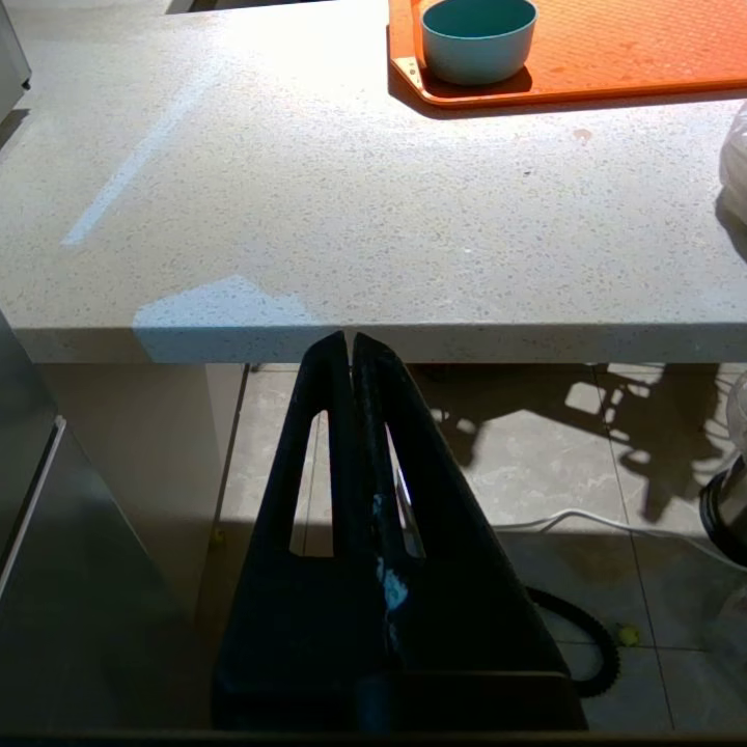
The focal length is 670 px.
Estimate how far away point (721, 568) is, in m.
1.11
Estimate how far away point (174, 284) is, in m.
0.51
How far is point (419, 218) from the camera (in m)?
0.54
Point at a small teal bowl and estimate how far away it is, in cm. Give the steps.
Pixel: (472, 55)
Edge pixels: (423, 43), (530, 43)
Apparent size = 530 − 423 = 107 px
Real size ≈ 9.9 cm
Distance = focal length × real size / apparent size = 670 × 9.9 / 107 = 62.0 cm
